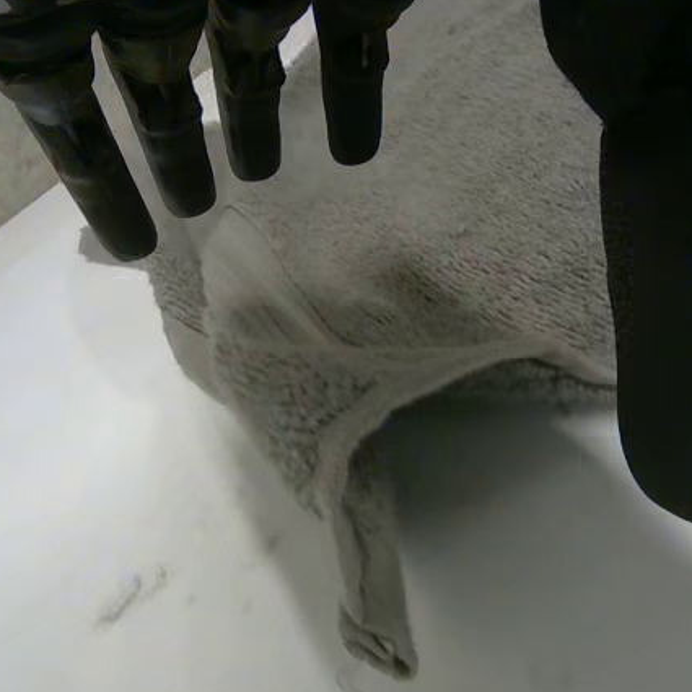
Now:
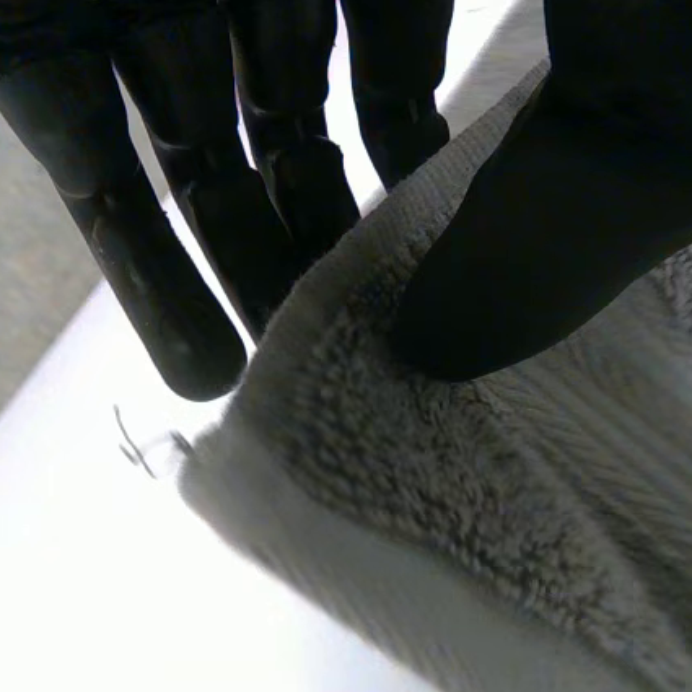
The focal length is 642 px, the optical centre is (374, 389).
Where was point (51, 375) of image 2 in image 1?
out of view
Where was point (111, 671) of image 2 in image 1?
out of view
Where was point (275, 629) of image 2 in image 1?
[42, 482]
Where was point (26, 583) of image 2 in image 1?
out of view
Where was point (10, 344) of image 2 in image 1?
out of view
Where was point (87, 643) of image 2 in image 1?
out of view
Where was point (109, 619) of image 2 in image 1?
out of view
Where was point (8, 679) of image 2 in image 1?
out of view
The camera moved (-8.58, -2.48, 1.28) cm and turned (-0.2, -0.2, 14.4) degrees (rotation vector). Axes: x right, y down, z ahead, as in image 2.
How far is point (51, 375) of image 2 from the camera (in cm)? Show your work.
Same point in image 1: out of view, so can't triangulate
Estimated depth: about 58.1 cm
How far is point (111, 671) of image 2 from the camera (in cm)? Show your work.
Same point in image 1: out of view, so can't triangulate
Estimated depth: about 30.9 cm
